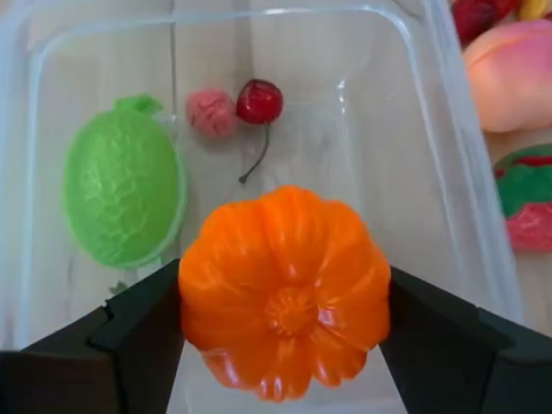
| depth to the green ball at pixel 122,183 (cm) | 14.1 |
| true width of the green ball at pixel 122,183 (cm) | 5.0 |
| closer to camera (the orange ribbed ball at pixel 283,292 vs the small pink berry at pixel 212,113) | orange ribbed ball |
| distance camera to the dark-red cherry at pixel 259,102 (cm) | 18.2 |
